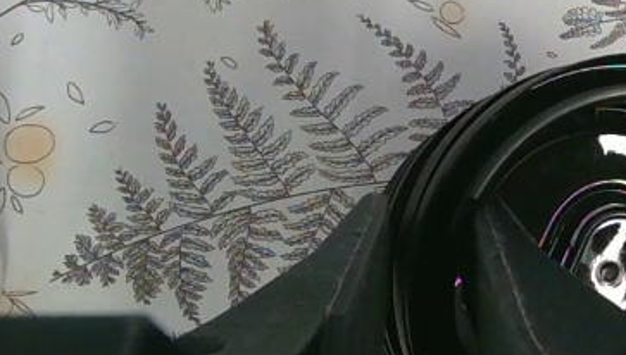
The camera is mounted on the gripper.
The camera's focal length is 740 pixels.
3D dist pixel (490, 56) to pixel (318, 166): 0.062 m
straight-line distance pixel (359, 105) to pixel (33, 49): 0.092 m
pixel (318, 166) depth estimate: 0.218 m
